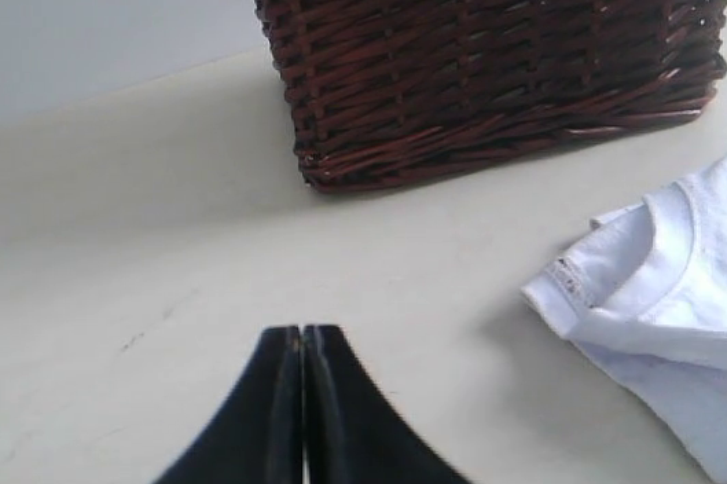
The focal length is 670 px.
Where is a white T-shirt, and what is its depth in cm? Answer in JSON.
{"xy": [639, 293], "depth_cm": 28.9}
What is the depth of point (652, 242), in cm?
31.6
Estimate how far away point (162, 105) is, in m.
0.62
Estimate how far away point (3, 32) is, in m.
0.61
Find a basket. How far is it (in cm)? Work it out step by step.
Location: (452, 33)
Opposite edges: (271, 43), (719, 43)
Span in pixels = 719 - 271 = 448 px
True span ≈ 27.6 cm
Distance = focal length * true span / span in pixels = 670 * 27.6 / 448 = 41.3 cm
